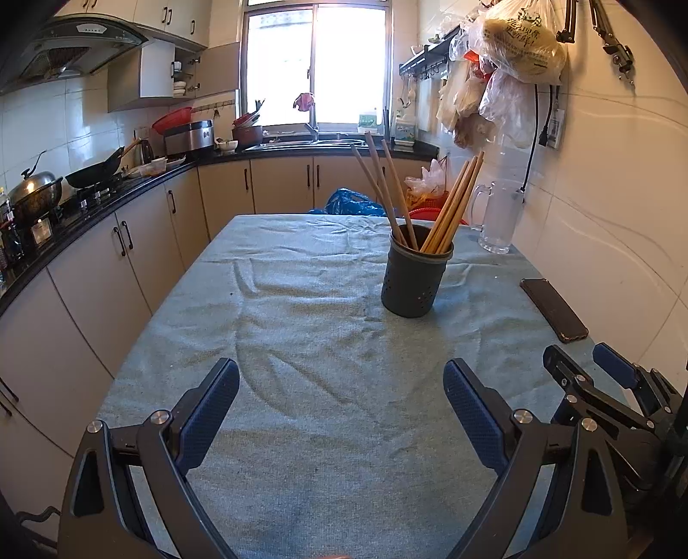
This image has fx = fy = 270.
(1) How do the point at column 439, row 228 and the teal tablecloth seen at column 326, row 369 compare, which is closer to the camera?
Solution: The teal tablecloth seen at column 326, row 369.
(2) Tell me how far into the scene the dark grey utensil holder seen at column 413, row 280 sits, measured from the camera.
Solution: 31.5 cm.
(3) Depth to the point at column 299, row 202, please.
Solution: 151.6 cm.
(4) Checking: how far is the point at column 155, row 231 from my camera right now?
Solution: 102.3 cm.
